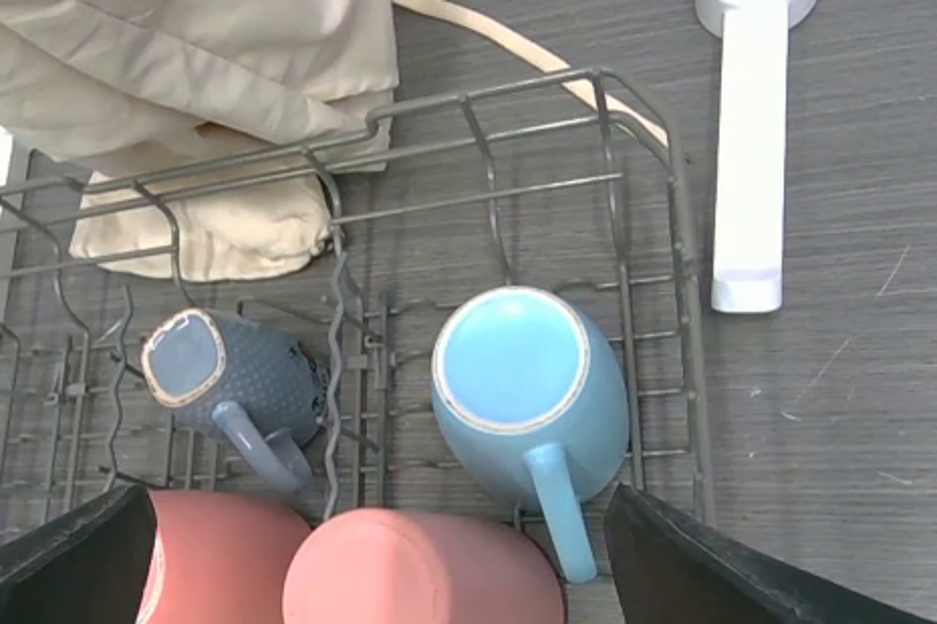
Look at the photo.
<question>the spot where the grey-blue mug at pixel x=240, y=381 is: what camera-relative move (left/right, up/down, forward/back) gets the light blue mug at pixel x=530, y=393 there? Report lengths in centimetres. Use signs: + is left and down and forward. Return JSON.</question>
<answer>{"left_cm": 11.7, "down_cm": -0.7, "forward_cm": 7.8}</answer>
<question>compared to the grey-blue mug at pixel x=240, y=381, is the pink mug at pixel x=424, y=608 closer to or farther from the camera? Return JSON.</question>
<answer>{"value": "closer"}</answer>
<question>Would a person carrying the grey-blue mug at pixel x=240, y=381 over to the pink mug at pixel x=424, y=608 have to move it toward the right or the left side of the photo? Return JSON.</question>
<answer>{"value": "right"}</answer>
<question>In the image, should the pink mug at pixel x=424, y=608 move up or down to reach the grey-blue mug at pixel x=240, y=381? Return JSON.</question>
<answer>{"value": "up"}</answer>
